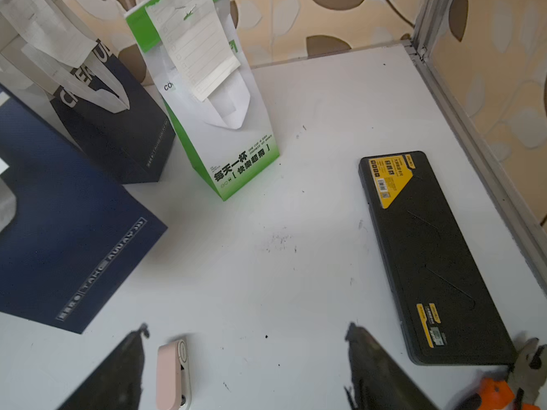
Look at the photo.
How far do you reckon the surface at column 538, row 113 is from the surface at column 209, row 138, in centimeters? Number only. 40.5
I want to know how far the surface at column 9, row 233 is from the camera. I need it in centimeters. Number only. 17.5
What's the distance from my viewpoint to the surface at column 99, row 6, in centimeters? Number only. 50.7
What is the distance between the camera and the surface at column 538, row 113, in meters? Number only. 0.374
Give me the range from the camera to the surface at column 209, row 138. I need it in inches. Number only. 14.0
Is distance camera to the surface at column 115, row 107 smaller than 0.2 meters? No.
